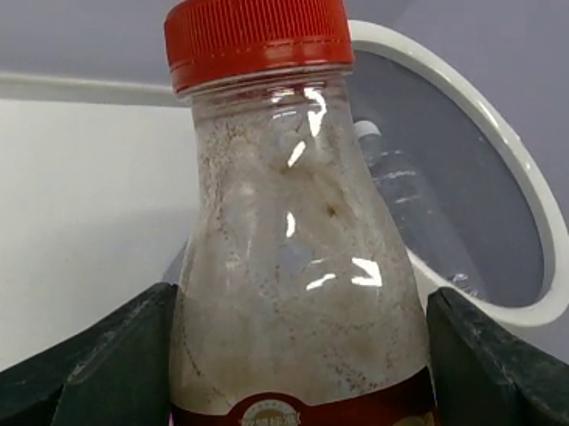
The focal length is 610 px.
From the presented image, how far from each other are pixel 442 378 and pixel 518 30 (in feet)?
2.131

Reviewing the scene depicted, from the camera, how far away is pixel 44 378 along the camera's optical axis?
9.2cm

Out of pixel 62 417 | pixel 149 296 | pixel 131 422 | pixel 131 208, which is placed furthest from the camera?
pixel 131 208

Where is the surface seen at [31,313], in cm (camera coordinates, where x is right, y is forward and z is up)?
(-19.4, 47.8, -7.8)

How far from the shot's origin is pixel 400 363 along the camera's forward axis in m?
0.121

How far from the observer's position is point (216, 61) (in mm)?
123

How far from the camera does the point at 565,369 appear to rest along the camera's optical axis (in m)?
0.088

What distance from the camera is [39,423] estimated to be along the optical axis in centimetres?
7.9

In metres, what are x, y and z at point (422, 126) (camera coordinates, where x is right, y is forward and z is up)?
(0.121, 0.524, 0.076)

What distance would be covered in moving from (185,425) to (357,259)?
0.163ft

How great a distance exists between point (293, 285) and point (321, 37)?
0.051 m

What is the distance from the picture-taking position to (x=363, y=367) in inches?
4.62

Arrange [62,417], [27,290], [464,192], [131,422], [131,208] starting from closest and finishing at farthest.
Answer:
[62,417] < [131,422] < [27,290] < [464,192] < [131,208]

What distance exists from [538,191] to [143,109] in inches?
16.47

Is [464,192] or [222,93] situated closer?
[222,93]

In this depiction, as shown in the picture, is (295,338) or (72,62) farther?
(72,62)

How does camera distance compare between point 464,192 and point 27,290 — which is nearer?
point 27,290

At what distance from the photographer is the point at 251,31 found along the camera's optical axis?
0.397 ft

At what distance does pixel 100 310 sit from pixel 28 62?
26.6 cm

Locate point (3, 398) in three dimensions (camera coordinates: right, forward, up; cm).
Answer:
(-3.8, 8.3, -2.5)

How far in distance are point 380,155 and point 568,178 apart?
0.245 metres

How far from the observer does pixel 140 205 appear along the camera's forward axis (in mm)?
596

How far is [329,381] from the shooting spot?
116 mm
